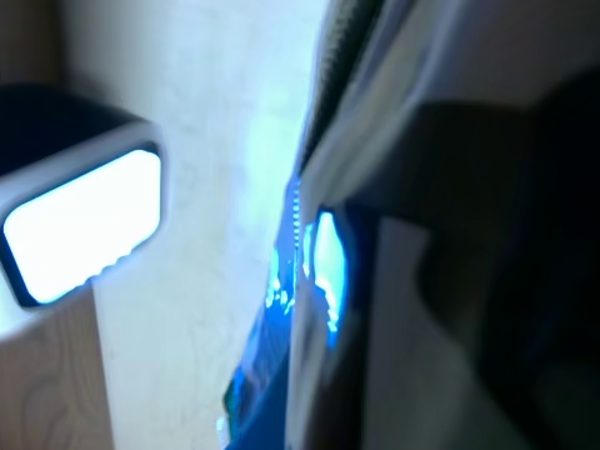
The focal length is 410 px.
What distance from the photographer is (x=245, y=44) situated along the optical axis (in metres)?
0.22

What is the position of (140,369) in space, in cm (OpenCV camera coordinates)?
(-19.5, 17.7, 50.6)

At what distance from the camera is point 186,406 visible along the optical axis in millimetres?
548

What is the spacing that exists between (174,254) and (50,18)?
7.34 inches

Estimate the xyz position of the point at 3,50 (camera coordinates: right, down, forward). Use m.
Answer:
(-0.147, -0.086, 0.205)

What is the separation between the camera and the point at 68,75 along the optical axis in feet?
0.84

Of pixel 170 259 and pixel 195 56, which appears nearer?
pixel 195 56

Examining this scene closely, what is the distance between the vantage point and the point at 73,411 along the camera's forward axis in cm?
48.4

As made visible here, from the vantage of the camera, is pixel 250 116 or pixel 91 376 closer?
pixel 250 116

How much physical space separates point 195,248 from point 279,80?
165mm

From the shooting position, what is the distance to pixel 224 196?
0.29 meters

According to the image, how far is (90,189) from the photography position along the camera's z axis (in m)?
0.18

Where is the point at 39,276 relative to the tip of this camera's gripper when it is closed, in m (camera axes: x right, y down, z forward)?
(-0.118, -0.012, 0.087)

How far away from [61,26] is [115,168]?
4.50 inches

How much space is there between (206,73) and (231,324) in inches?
9.59

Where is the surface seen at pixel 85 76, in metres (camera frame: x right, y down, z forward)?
(-0.133, -0.092, 0.256)

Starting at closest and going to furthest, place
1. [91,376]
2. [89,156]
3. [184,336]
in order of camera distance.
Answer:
[89,156], [184,336], [91,376]

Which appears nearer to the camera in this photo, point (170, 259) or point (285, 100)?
point (285, 100)

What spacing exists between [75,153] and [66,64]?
12.6 cm

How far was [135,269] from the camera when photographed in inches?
14.78

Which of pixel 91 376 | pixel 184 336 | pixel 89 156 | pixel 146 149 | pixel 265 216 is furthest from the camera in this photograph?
pixel 91 376

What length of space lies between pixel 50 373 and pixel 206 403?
198 millimetres

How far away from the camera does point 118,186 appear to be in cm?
19.4

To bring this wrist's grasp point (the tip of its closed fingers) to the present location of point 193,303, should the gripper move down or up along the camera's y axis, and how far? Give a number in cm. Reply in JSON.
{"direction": "down", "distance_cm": 3.9}

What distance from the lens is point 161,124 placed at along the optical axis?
265 mm

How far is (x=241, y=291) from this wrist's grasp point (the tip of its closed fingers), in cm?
27.1
